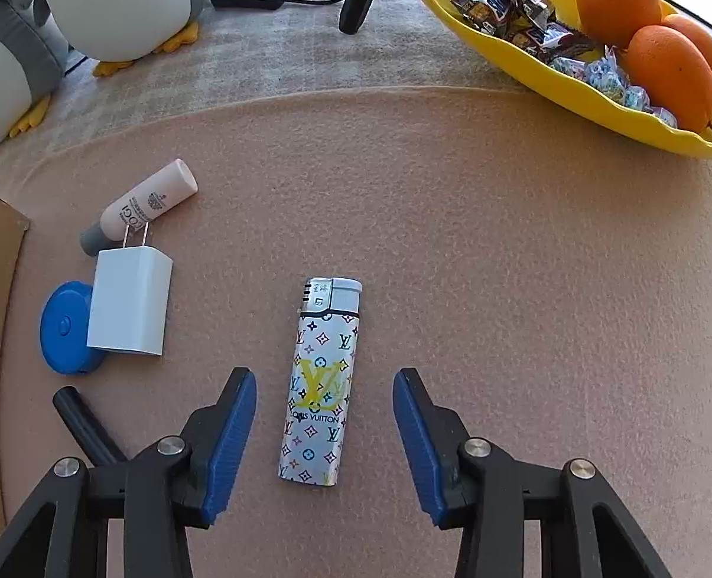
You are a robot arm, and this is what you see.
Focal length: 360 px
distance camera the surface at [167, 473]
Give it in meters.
Around 0.063 meters
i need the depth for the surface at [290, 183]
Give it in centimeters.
Around 16.8 centimeters
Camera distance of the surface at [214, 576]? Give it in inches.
Around 4.7 inches
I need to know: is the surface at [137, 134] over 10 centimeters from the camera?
Yes
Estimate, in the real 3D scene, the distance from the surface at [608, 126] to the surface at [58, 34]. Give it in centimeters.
Around 43.3 centimeters
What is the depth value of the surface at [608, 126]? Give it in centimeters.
Around 14.1 centimeters
